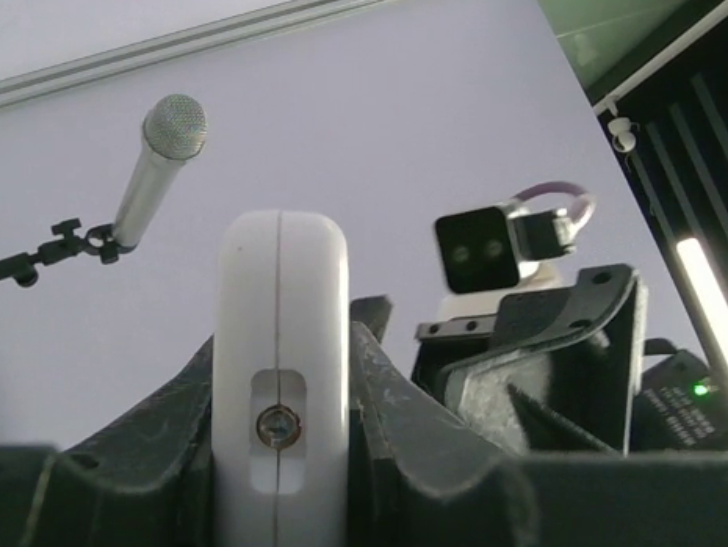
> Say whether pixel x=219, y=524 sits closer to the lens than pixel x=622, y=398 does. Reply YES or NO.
YES.
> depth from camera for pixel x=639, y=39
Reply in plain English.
The camera is 245.6 cm from pixel x=639, y=39.
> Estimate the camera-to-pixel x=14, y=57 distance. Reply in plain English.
The camera is 84.1 cm from pixel x=14, y=57.
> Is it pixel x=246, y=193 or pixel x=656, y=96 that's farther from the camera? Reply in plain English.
The farther one is pixel x=656, y=96.
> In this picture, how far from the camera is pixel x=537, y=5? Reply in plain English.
105.8 cm.
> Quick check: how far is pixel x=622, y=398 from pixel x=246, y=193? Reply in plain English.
It's about 75.3 cm.
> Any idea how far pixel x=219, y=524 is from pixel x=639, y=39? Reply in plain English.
The distance is about 271.9 cm.
